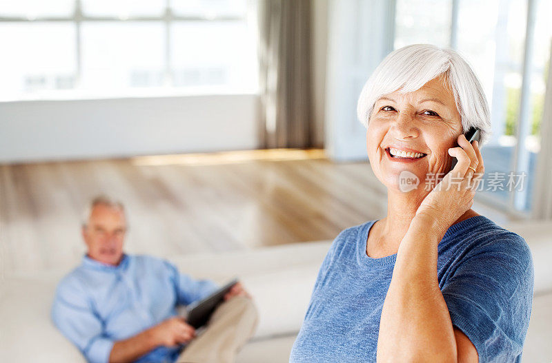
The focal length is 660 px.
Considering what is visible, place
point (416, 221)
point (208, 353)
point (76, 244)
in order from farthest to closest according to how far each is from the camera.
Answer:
point (76, 244)
point (208, 353)
point (416, 221)

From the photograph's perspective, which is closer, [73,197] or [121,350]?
[121,350]

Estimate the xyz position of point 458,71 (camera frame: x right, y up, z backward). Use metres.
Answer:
(0.26, 0.16, -0.95)

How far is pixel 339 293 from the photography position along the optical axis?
115cm

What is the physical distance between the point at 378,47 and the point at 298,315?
474 centimetres

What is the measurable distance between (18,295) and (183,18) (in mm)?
5108

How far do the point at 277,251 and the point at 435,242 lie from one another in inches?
84.2

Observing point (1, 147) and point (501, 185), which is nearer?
point (501, 185)

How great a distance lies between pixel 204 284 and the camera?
2559mm

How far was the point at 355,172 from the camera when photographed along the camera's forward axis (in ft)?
21.0

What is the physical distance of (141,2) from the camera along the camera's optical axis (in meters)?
6.86

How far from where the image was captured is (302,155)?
7.16 meters

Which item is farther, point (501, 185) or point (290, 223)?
point (290, 223)

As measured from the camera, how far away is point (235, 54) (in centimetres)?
731

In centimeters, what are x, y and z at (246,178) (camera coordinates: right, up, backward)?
(-27, 3, -618)

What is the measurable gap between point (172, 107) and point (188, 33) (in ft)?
2.69

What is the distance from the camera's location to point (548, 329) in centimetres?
163

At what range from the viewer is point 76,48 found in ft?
22.0

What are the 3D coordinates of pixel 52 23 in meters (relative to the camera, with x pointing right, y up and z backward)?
(-2.23, 1.57, -6.59)

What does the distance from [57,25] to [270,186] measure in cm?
276

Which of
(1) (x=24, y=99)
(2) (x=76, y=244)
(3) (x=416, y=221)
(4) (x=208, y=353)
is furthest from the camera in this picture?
(1) (x=24, y=99)

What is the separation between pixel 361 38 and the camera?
6.68 m

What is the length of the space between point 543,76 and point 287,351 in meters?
3.37
